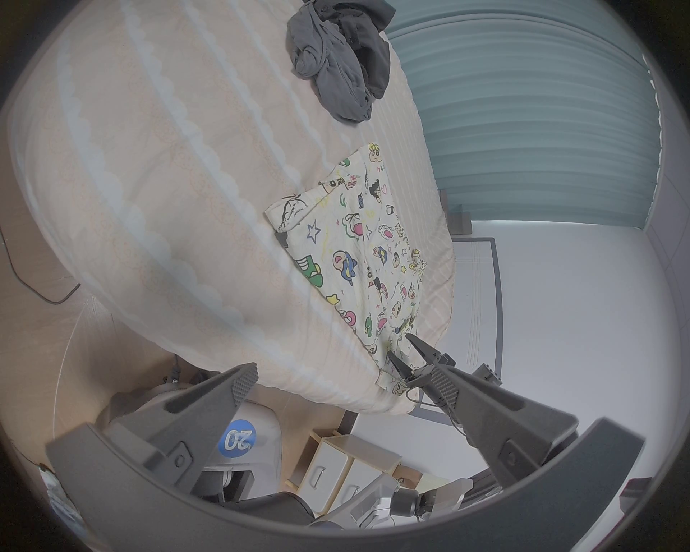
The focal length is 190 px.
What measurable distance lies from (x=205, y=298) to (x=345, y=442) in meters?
1.11

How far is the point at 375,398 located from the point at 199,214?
1.707 feet

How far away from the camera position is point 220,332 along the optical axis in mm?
147

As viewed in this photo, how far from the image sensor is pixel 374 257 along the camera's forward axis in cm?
36.5

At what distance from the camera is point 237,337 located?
0.16 meters

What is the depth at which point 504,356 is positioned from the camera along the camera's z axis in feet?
2.67

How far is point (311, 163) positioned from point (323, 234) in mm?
99

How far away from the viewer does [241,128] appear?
137 millimetres

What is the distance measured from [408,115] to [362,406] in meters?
1.12

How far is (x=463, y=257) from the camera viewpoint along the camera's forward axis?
1.39 m

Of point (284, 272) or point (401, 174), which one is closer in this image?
point (284, 272)

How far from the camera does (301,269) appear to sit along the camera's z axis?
0.663 feet

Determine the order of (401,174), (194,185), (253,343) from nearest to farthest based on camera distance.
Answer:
(194,185), (253,343), (401,174)

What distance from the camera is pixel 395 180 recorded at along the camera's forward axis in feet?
1.57

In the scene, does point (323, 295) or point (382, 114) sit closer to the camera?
point (323, 295)

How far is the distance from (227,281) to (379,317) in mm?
296

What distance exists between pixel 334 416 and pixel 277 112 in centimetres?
135.1

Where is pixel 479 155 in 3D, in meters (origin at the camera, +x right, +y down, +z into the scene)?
(1.093, -0.974, 1.128)

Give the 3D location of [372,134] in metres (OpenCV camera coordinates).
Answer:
(0.064, -0.323, 0.359)

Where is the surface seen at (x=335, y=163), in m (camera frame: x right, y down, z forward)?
(-0.014, -0.171, 0.257)

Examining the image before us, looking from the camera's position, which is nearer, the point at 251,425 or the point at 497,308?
the point at 251,425

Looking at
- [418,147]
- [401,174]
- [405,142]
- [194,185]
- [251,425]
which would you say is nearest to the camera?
[194,185]

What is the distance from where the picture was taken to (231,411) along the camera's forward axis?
6.5 cm
